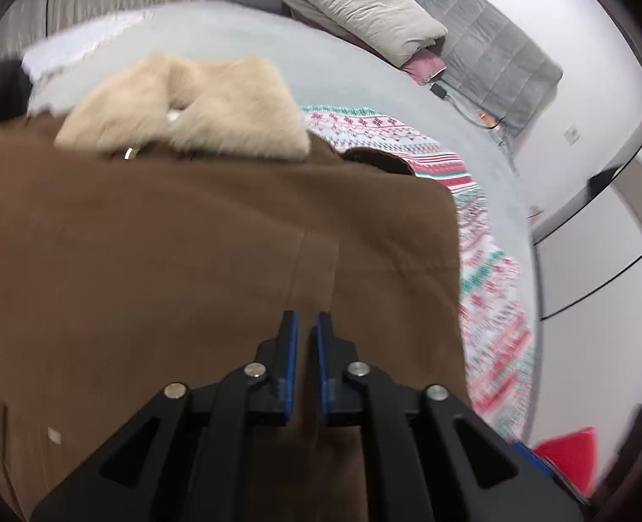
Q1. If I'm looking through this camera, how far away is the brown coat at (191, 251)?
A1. 5.7 inches

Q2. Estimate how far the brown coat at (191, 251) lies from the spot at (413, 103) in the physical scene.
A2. 28.2 inches

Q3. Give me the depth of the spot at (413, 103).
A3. 23.6 inches

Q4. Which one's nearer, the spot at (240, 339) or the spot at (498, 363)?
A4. the spot at (240, 339)

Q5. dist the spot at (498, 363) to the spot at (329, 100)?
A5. 19.2 inches

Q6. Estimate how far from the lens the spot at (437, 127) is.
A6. 22.4 inches

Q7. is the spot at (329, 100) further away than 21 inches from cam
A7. no

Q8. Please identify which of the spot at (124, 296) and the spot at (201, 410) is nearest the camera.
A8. the spot at (201, 410)

